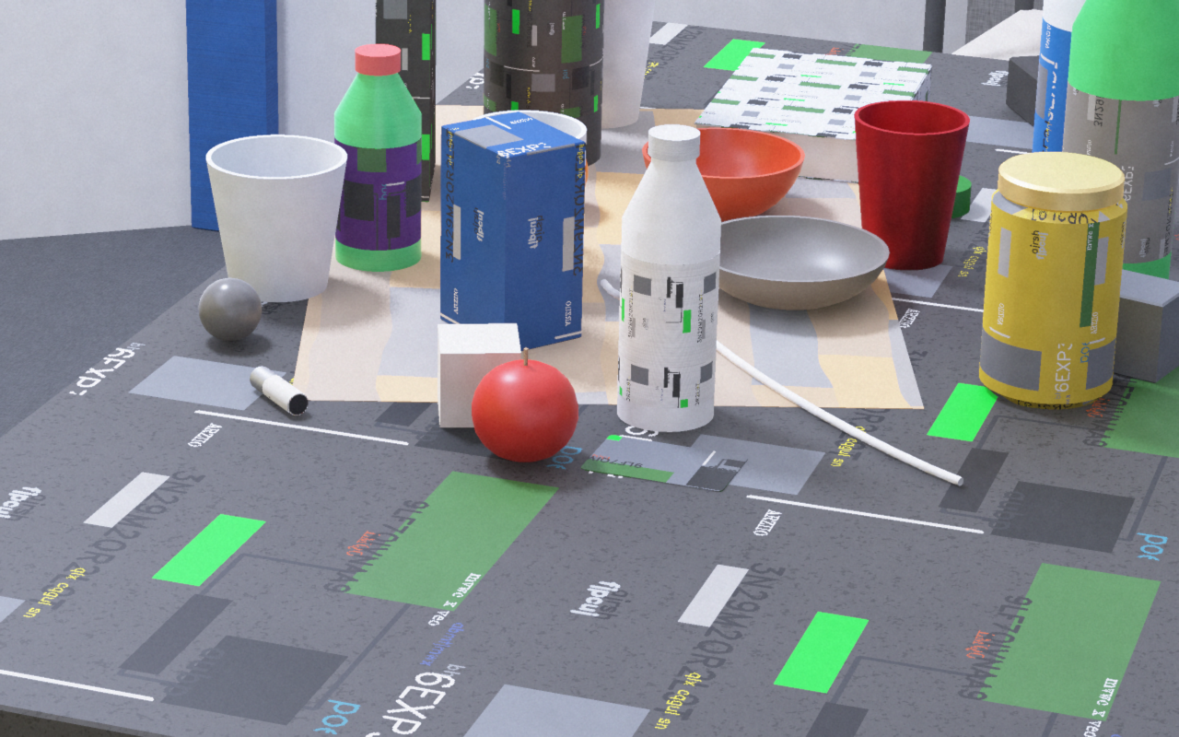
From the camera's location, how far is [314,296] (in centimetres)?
211.9

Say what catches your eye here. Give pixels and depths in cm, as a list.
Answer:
- card (665, 463): 187.5 cm

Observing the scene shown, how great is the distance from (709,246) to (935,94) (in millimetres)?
730

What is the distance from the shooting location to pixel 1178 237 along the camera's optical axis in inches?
89.22

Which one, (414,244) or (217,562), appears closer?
(217,562)

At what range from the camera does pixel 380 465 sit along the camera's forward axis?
186.6 centimetres

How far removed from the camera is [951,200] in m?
2.18

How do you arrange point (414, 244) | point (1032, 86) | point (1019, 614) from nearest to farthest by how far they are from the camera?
point (1019, 614) → point (414, 244) → point (1032, 86)

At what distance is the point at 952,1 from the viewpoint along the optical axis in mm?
5070

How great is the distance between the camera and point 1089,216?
1920 mm

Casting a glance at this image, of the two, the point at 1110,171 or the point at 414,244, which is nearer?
the point at 1110,171

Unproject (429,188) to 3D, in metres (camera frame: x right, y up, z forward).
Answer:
(-0.114, 0.128, 2.301)

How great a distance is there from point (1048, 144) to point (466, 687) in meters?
0.78

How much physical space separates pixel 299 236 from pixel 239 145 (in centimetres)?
9.0

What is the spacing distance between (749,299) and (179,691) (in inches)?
24.28

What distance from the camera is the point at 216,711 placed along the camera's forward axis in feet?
5.19

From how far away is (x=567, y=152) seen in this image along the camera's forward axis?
2.01 metres

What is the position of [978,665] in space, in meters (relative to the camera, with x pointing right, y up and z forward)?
(0.198, -0.151, 1.647)
